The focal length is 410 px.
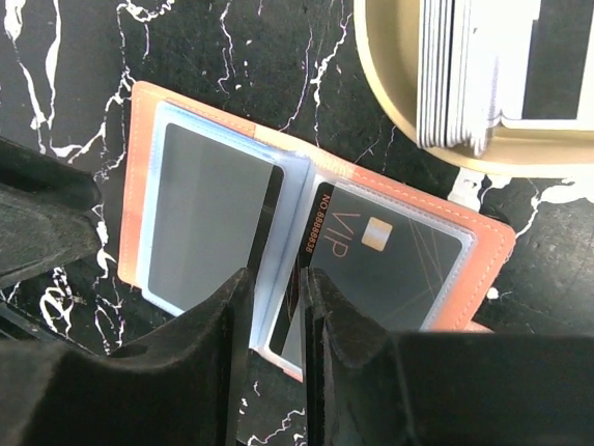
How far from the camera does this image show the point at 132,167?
186 mm

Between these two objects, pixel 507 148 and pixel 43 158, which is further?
pixel 43 158

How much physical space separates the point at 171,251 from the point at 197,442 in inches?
4.99

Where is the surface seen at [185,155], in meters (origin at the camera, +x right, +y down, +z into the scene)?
(-0.045, -0.027, 0.164)

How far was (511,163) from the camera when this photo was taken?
0.093 m

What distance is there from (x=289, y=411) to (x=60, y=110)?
189 millimetres

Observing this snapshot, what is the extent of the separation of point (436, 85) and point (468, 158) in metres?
0.023

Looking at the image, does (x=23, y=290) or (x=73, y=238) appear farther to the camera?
(x=23, y=290)

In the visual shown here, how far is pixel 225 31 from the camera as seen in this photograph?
155mm

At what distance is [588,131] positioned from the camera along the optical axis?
10.4cm

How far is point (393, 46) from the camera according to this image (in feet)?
0.364

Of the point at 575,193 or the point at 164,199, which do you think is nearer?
the point at 575,193

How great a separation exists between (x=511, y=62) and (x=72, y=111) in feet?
0.624

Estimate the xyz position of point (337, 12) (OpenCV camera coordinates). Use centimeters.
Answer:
(1.4, -7.1, 13.7)

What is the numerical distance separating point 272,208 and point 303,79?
1.92 inches

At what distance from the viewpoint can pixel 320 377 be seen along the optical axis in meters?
0.077

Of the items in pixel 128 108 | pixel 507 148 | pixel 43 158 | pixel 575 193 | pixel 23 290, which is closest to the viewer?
pixel 507 148

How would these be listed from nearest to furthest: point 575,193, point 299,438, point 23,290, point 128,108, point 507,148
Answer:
1. point 507,148
2. point 575,193
3. point 128,108
4. point 299,438
5. point 23,290

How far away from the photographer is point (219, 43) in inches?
6.20

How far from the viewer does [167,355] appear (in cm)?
6.9

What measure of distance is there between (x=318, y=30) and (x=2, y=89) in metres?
0.177

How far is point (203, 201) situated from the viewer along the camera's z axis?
16.7 cm

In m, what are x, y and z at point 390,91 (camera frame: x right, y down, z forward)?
(0.022, -0.032, 0.098)
